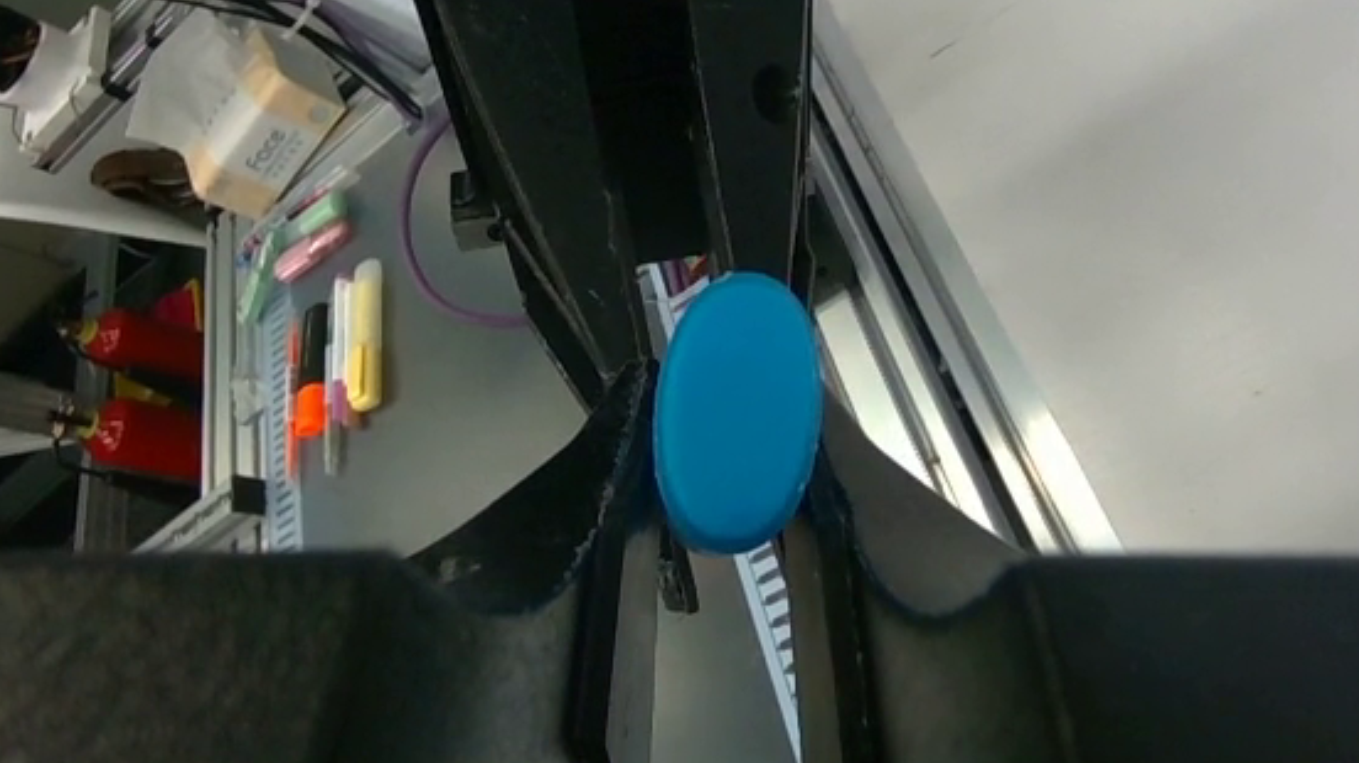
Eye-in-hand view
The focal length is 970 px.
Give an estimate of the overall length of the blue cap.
roughly 27 mm
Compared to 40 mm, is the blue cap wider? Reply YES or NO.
NO
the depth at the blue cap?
roughly 93 mm
